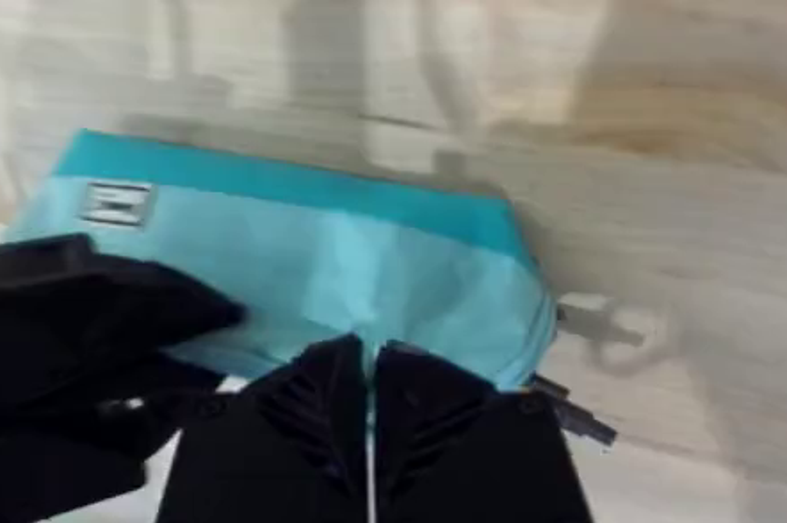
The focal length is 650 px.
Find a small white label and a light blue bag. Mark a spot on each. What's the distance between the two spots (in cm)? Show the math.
Small white label: at (118, 198), depth ≈ 27.1 cm
Light blue bag: at (383, 260), depth ≈ 24.0 cm
Gap across the image ≈ 11.3 cm
Depth gap = 27.1 − 24.0 = 3.1 cm
Straight-line distance = √(gap across the image² + depth gap²) = √(11.3² + 3.1²) = 11.7 cm
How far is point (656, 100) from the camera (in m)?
0.231
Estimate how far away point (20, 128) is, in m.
0.333
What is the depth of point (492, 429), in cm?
14.0
